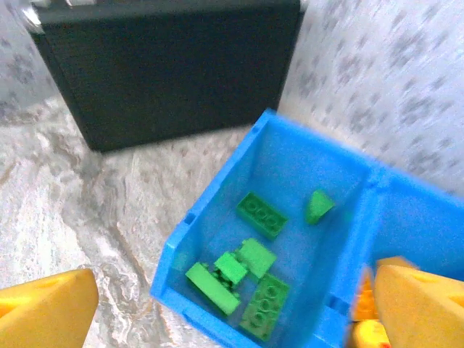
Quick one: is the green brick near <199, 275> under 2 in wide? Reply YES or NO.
YES.
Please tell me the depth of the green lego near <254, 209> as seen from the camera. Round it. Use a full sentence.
Along the camera's viewing axis, the green lego near <254, 209> is 15 in out.
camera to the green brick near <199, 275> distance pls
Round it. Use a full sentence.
In camera coordinates, the green brick near <199, 275> has a depth of 12 in.
